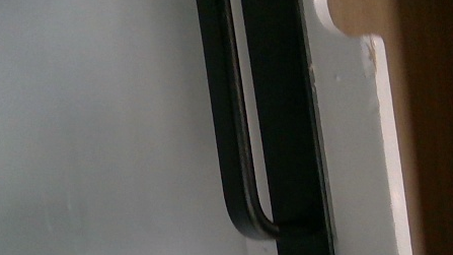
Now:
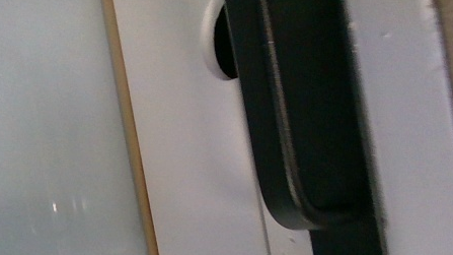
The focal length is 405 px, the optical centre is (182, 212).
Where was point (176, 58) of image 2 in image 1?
hidden
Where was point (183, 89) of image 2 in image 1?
hidden
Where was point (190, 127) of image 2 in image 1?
hidden
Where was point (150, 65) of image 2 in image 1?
hidden
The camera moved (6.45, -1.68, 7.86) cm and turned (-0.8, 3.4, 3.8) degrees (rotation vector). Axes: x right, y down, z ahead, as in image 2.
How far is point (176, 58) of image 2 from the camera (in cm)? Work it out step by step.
Same point in image 1: hidden, so can't triangulate
Depth by eye ≈ 21.4 cm
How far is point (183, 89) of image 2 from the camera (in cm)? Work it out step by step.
Same point in image 1: hidden, so can't triangulate
Depth by eye ≈ 21.3 cm
